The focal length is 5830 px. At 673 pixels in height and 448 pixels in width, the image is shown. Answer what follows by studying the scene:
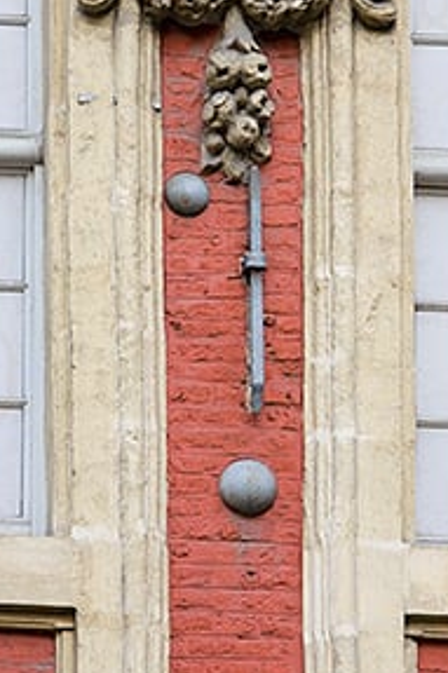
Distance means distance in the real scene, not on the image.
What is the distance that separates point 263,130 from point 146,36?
0.47 metres

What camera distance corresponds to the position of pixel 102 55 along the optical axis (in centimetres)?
1780

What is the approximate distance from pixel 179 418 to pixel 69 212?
72 centimetres

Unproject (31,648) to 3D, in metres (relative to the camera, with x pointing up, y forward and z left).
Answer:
(-0.92, 17.26, 0.57)

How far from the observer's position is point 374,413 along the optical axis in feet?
57.5

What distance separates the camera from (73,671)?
17.2 m

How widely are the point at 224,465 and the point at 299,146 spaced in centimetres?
107

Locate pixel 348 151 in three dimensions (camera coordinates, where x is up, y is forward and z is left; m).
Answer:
(0.57, 17.77, -0.38)

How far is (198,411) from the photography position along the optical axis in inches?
689

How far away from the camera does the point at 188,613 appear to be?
56.7 feet

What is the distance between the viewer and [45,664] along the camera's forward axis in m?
17.2

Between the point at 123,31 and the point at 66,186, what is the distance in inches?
21.0

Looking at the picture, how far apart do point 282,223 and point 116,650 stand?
4.82ft

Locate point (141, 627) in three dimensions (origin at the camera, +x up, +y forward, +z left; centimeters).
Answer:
(-86, 1723, 24)

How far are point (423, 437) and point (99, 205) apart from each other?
4.02 feet

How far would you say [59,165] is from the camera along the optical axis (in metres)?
17.7

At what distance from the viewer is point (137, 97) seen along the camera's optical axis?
1778 centimetres

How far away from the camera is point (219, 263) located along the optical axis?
17.7 meters
